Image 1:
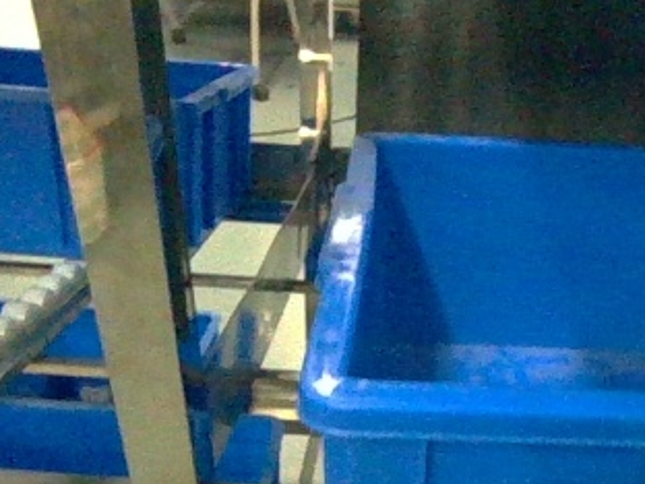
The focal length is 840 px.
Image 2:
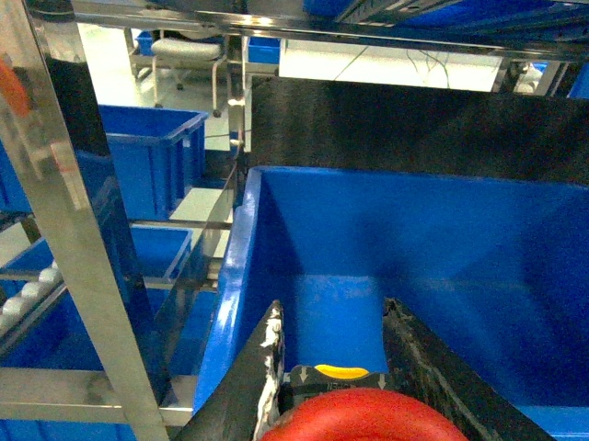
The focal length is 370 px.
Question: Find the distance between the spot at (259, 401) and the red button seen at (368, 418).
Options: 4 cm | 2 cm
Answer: 2 cm

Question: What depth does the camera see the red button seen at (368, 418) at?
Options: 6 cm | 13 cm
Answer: 6 cm

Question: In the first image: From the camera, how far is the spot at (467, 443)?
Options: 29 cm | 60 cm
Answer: 29 cm

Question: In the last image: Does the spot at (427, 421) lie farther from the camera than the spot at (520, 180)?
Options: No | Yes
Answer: No

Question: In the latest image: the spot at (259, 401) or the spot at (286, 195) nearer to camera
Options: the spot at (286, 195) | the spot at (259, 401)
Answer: the spot at (259, 401)

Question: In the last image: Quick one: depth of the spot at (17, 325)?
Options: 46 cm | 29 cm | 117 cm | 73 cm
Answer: 46 cm

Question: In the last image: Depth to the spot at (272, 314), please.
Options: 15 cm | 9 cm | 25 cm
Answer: 9 cm

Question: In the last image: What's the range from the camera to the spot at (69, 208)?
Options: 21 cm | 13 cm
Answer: 21 cm

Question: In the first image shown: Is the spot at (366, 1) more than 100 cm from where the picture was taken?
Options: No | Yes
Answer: No

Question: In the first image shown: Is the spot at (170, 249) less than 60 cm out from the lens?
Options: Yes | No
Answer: Yes

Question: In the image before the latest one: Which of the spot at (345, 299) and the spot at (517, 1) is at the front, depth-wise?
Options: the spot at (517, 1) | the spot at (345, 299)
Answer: the spot at (345, 299)

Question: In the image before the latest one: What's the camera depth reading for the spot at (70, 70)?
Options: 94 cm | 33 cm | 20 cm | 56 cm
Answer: 33 cm

